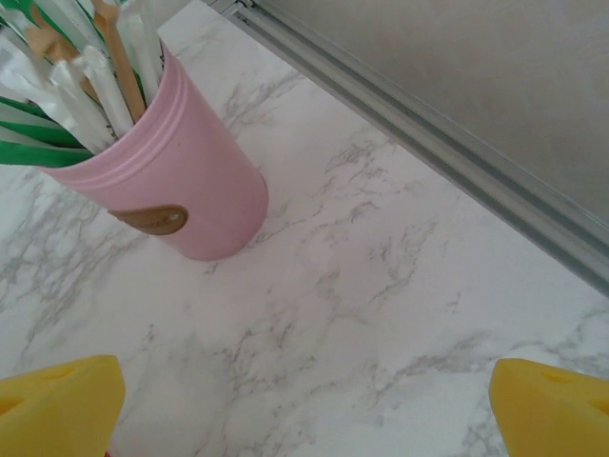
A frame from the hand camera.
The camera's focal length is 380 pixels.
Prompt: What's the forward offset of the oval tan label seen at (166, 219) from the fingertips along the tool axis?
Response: about 164 millimetres

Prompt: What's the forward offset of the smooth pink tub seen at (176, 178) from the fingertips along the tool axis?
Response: about 155 millimetres

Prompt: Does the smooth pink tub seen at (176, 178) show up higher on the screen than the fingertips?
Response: yes

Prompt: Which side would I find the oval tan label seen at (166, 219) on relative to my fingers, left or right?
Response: left

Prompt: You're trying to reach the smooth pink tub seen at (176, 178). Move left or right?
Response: left

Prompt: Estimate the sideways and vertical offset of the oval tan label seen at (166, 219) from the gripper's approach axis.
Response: 96 millimetres to the left, then 27 millimetres down

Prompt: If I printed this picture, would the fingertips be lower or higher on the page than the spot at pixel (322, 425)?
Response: higher

